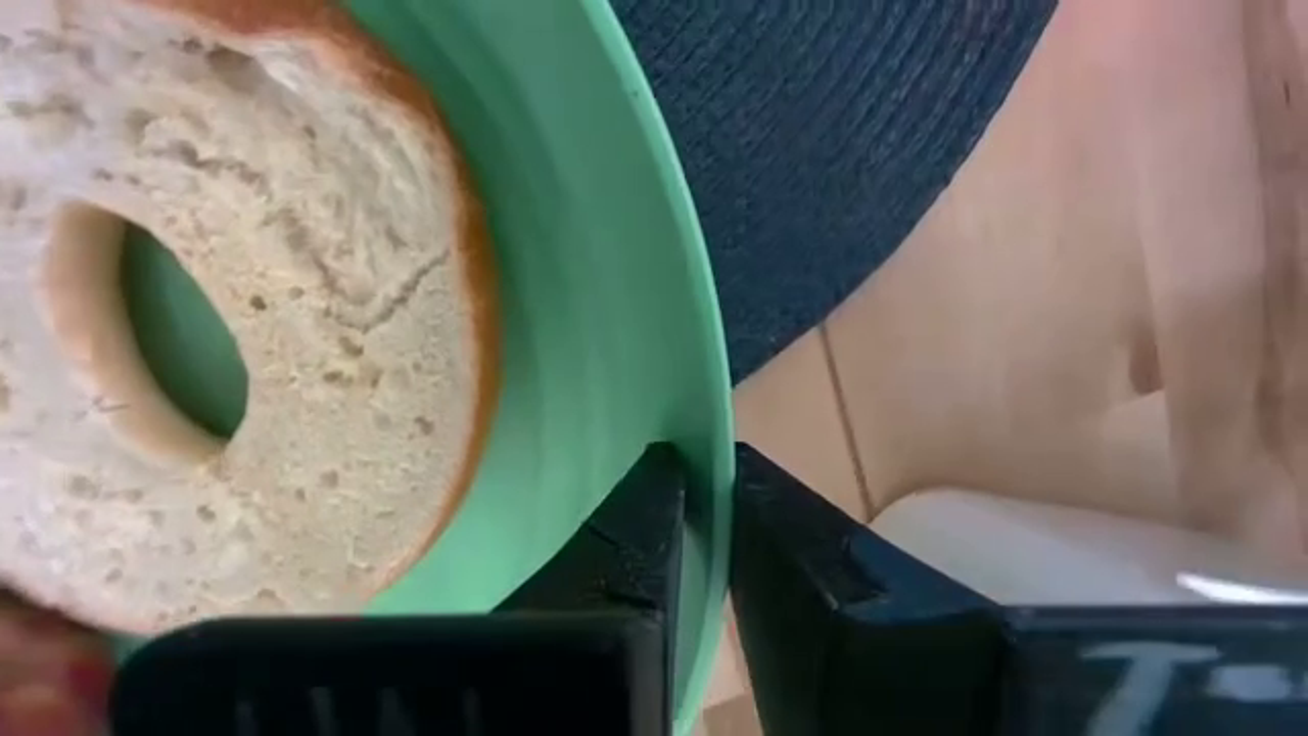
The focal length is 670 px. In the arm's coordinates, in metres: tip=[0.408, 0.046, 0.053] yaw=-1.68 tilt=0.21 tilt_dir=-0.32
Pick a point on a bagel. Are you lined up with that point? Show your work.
Bagel: pixel (215, 121)
Going straight down, the gripper lands at: (680, 404)
Offset right in the image ≈ -0.080 m
Offset up in the image ≈ 0.057 m
Image right, in the arm's axes = (cos(yaw), sin(yaw)) = (cos(-1.68), sin(-1.68)) = (-0.109, -0.994)
Image up, in the arm's axes = (-sin(yaw), cos(yaw)) = (0.994, -0.109)
Move = offset right * image right + offset up * image up = -0.080 * (-0.109, -0.994) + 0.057 * (0.994, -0.109) = (0.065, 0.073) m
Goal = tip + move = (0.408, 0.046) + (0.065, 0.073) = (0.473, 0.119) m
Length of the move = sqrt(0.065^2 + 0.073^2) = 0.098 m
Lined up (within 0.02 m)? 0.098 >= 0.02, so no
